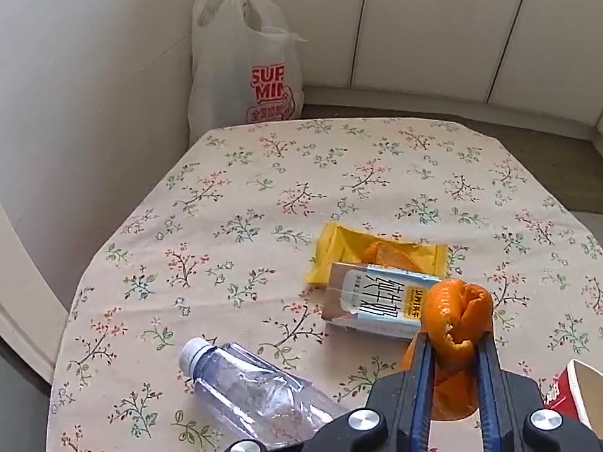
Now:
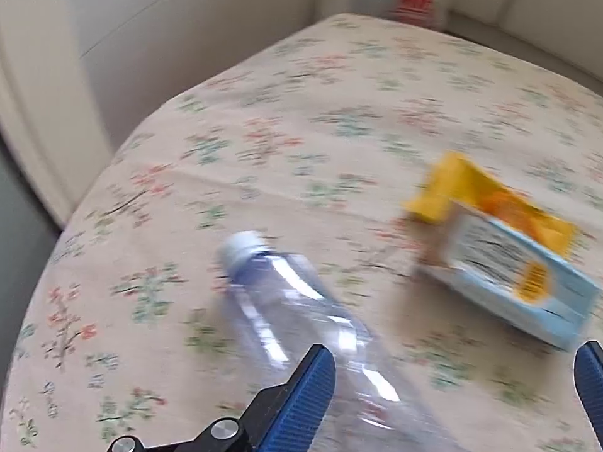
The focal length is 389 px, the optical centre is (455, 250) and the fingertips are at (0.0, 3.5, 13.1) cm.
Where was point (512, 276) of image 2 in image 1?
[398, 305]
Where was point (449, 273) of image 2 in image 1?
[352, 319]
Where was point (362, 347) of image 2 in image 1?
[309, 396]
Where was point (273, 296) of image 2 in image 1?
[231, 380]
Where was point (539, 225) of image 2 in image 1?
[413, 256]
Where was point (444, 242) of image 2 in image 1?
[340, 297]
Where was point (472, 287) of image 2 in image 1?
[370, 323]
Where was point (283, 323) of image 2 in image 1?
[246, 398]
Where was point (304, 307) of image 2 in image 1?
[257, 380]
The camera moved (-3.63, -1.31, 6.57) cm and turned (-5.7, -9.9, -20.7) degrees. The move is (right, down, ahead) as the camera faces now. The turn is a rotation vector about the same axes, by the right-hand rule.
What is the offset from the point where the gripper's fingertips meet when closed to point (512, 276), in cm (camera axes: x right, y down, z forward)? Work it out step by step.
Same point in image 1: (398, 305)
Lens distortion: small
Corrected for the turn = (398, 305) rotated by (5.7, 9.9, 20.7) degrees = (456, 255)
Parallax in x = 456 - 512 = -56 px
Pixels from centre = 456 - 455 = 1 px
Depth = (focal length * move right - pixels from centre * move ahead) / parallax = (389 * (-3.63) - 1 * 6.57) / (-56) = (-1412.07 - 6.57) / (-56) = -1418.64 / (-56) = 25.3 cm
Right of the camera = (x - centre x) * depth / focal length = (512 - 455) * 25.3 / 389 = 3.7 cm
Down from the camera = (y - centre y) * depth / focal length = (276 - 250) * 25.3 / 389 = 1.7 cm
From the fingertips = (right, down, depth) - fingertips = (3.7, 1.7, 25.3) - (0.0, 3.5, 13.1) = (3.7, -1.8, 12.2) cm
Between the fingers? no
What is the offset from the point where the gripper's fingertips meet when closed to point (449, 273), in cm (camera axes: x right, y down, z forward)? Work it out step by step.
Same point in image 1: (352, 319)
Lens distortion: too large to triangulate
Depth by eye: about 24.3 cm
Right of the camera = (x - centre x) * depth / focal length = (449 - 455) * 24.3 / 389 = -0.4 cm
Down from the camera = (y - centre y) * depth / focal length = (273 - 250) * 24.3 / 389 = 1.4 cm
From the fingertips = (right, down, depth) - fingertips = (-0.4, 1.4, 24.3) - (0.0, 3.5, 13.1) = (-0.4, -2.1, 11.2) cm
Between the fingers? no
